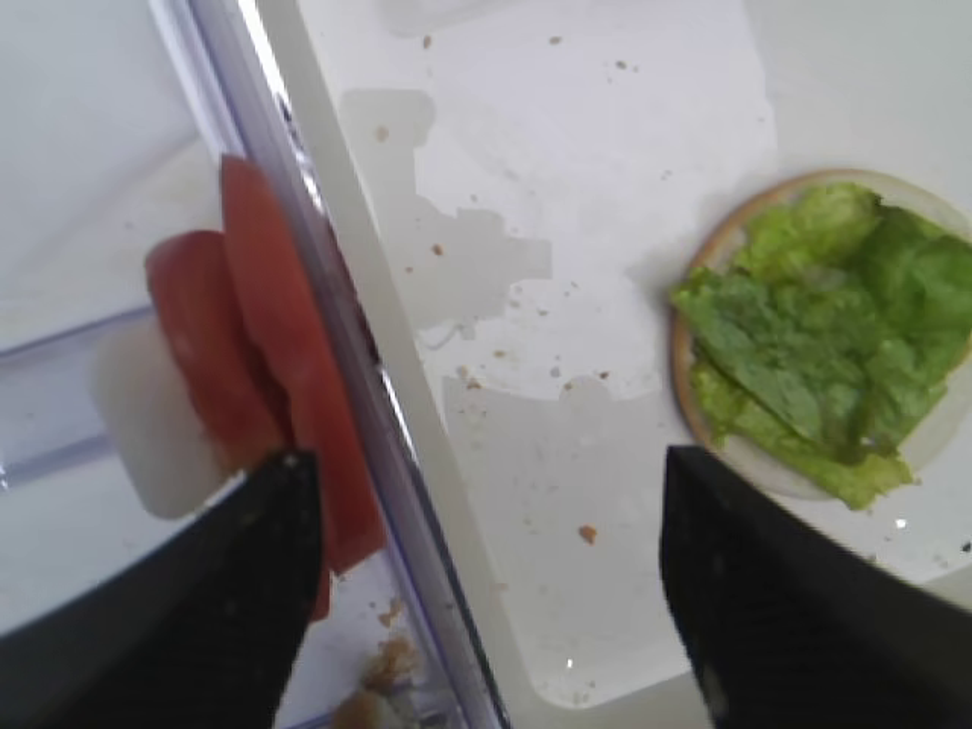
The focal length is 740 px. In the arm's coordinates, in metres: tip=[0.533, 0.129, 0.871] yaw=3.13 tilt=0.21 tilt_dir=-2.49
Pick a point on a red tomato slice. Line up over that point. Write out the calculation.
Red tomato slice: at (281, 318)
Where the gripper would land: (436, 351)
Error right in the picture ~ -0.034 m
Error up in the picture ~ 0.026 m
Picture right, in the arm's axes = (cos(yaw), sin(yaw)) = (cos(3.13), sin(3.13)) = (-1.000, 0.012)
Picture up, in the arm's axes = (-sin(yaw), cos(yaw)) = (-0.012, -1.000)
Move = error right * picture right + error up * picture up = -0.034 * (-1.000, 0.012) + 0.026 * (-0.012, -1.000) = (0.034, -0.026) m
New position = tip + move = (0.533, 0.129) + (0.034, -0.026) = (0.567, 0.103) m
Distance to move = sqrt(0.034**2 + (-0.026)**2) = 0.043 m
Lined up before the move (within 0.02 m)? 0.043 >= 0.02, so no
